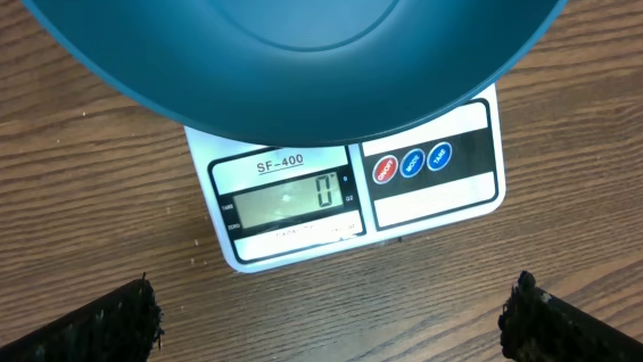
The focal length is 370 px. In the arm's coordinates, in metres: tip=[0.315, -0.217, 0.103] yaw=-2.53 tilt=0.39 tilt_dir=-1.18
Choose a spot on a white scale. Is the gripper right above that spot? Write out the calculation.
White scale: at (306, 203)
Spot straight below the gripper: (320, 223)
Gap right in the image ~ -0.008 m
Gap up in the image ~ 0.010 m
Image right, in the arm's axes = (cos(yaw), sin(yaw)) = (cos(-2.53), sin(-2.53)) = (-0.819, -0.574)
Image up, in the arm's axes = (-sin(yaw), cos(yaw)) = (0.574, -0.819)
Move = gap right * image right + gap up * image up = -0.008 * (-0.819, -0.574) + 0.010 * (0.574, -0.819) = (0.012, -0.004) m
New position = tip + move = (0.315, -0.217) + (0.012, -0.004) = (0.327, -0.221) m
Distance to move = sqrt(0.012**2 + (-0.004)**2) = 0.013 m
Lined up (within 0.02 m)? 0.013 < 0.02, so yes
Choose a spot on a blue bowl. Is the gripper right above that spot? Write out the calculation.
Blue bowl: at (298, 56)
Spot straight below the gripper: (320, 223)
Gap right in the image ~ -0.011 m
Gap up in the image ~ 0.081 m
Image right, in the arm's axes = (cos(yaw), sin(yaw)) = (cos(-2.53), sin(-2.53)) = (-0.819, -0.574)
Image up, in the arm's axes = (-sin(yaw), cos(yaw)) = (0.574, -0.819)
Move = gap right * image right + gap up * image up = -0.011 * (-0.819, -0.574) + 0.081 * (0.574, -0.819) = (0.056, -0.060) m
New position = tip + move = (0.315, -0.217) + (0.056, -0.060) = (0.371, -0.277) m
Distance to move = sqrt(0.056**2 + (-0.060)**2) = 0.082 m
Lined up (within 0.02 m)? 0.082 >= 0.02, so no
